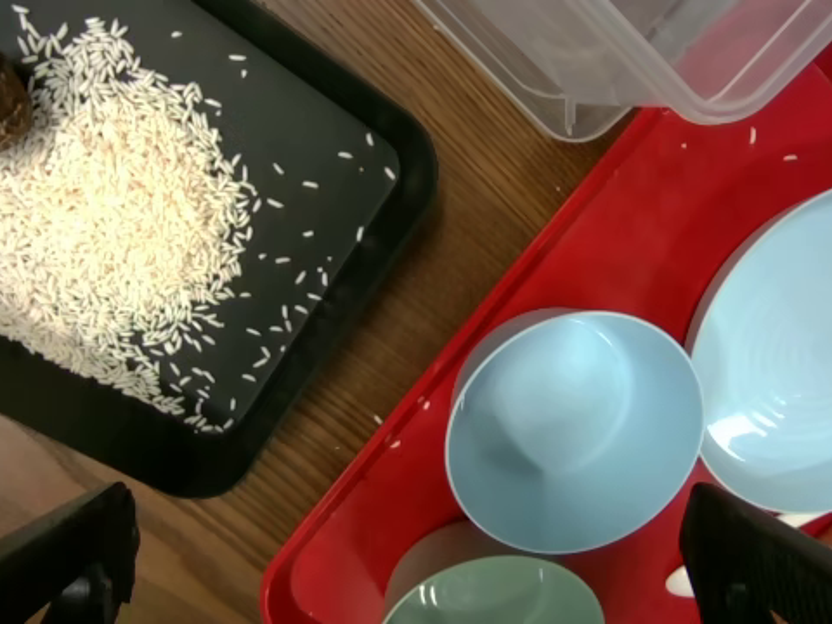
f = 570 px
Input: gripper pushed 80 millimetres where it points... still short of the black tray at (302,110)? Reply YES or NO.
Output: YES
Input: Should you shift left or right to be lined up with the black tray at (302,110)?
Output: Left
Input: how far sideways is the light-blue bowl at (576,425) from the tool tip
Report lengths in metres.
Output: Right 0.086 metres
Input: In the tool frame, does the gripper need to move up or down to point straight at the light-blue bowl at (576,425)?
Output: Down
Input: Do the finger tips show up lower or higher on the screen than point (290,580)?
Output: Higher
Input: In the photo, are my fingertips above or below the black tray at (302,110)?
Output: Below
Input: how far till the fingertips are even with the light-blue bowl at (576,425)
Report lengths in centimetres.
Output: 17.0 centimetres
